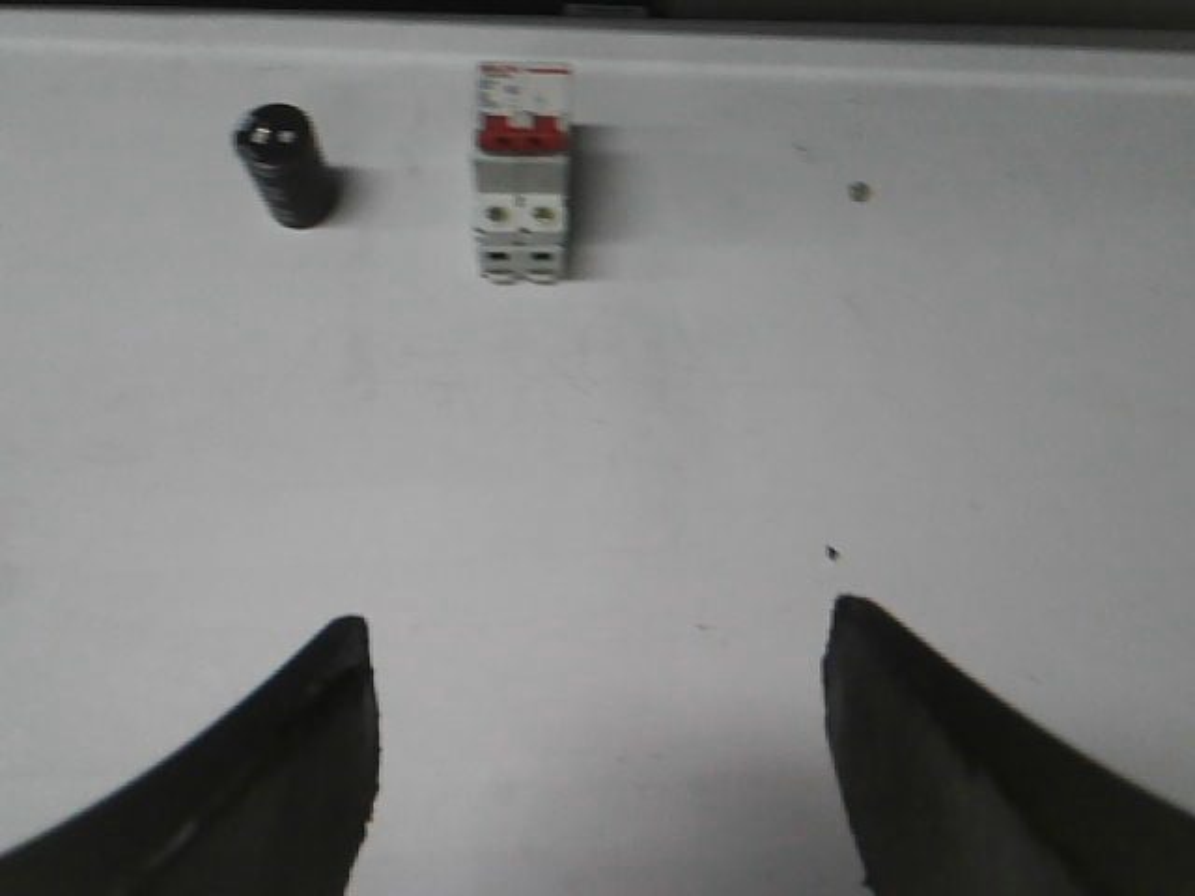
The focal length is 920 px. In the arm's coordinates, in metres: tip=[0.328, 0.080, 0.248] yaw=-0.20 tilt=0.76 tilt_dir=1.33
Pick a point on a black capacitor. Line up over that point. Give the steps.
Black capacitor: at (275, 144)
Spot straight below the gripper: (594, 768)
Offset right in the picture ~ -0.119 m
Offset up in the picture ~ 0.223 m
Picture right, in the arm's axes = (cos(yaw), sin(yaw)) = (cos(-0.20), sin(-0.20)) = (0.980, -0.199)
Picture up, in the arm's axes = (-sin(yaw), cos(yaw)) = (0.199, 0.980)
Move = offset right * picture right + offset up * picture up = -0.119 * (0.980, -0.199) + 0.223 * (0.199, 0.980) = (-0.072, 0.242) m
New position = tip + move = (0.328, 0.080) + (-0.072, 0.242) = (0.256, 0.322) m
Distance to move = sqrt((-0.072)**2 + 0.242**2) = 0.252 m
Lined up already (within 0.02 m)? 0.252 >= 0.02, so no
